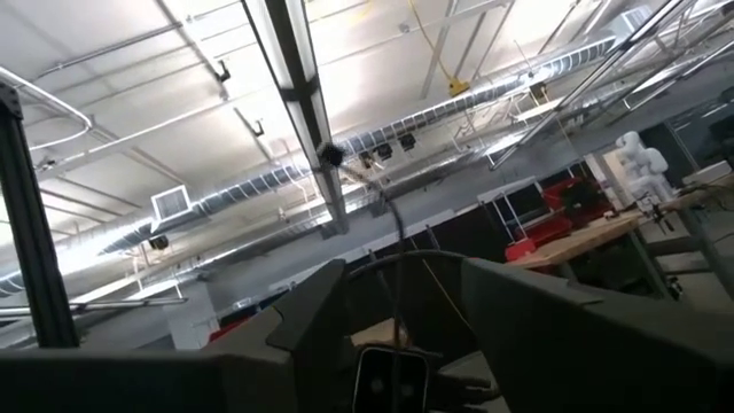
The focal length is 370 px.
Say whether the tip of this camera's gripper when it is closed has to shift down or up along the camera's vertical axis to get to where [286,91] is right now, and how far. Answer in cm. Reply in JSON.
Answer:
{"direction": "up", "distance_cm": 61.4}

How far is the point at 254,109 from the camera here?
328.2 cm

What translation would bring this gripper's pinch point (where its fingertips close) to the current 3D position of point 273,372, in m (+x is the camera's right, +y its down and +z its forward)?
(-0.025, 0.006, -0.053)

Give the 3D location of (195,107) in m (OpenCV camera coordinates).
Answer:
(-1.394, -0.819, 2.980)

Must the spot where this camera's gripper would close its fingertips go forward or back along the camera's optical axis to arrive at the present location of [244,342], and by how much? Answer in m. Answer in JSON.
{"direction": "back", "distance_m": 0.048}

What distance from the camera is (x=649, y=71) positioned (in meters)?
5.190

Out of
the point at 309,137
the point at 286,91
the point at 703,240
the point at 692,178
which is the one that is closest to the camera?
the point at 286,91

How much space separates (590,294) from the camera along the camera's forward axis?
64 millimetres

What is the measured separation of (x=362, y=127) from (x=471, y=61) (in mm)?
1419

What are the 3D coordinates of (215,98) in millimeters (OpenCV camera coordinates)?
(-1232, -890, 2971)

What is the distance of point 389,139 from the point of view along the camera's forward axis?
4.331m

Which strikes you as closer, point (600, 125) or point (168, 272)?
point (168, 272)

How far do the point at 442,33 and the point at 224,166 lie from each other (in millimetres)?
2572

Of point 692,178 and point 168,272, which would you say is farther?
point 168,272

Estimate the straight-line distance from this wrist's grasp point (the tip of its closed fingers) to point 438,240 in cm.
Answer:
486.3

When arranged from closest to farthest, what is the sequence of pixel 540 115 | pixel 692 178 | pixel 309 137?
1. pixel 309 137
2. pixel 692 178
3. pixel 540 115

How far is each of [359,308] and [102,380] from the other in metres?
4.704

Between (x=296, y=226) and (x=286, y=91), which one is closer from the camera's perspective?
(x=286, y=91)

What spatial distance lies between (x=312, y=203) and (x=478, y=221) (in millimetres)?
2194

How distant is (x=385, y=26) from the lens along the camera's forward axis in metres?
3.101

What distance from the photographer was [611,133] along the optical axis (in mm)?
5220

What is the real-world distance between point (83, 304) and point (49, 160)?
7.615ft

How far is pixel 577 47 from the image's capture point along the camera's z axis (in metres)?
4.450

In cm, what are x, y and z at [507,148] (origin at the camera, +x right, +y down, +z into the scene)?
(197.9, -85.3, 524.8)

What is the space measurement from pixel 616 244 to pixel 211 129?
3.760 m

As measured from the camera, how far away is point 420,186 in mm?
5196

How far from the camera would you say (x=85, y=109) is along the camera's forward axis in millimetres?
2566
